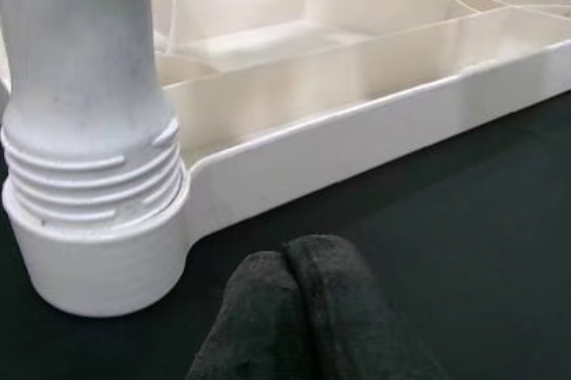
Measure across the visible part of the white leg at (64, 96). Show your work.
Real span ≈ 3.4 cm
Opposite edges: (10, 102), (159, 88)
Apparent span = √((159 − 10)² + (102 − 88)²) = 150 px
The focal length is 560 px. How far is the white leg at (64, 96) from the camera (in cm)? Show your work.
Depth = focal length × real span ÷ apparent span = 560 × 3.4 ÷ 150 = 12.7 cm
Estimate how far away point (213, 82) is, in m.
0.20
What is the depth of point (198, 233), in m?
0.18
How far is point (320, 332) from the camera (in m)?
0.07
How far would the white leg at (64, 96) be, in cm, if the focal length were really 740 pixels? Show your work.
Depth = focal length × real span ÷ apparent span = 740 × 3.4 ÷ 150 = 16.8 cm
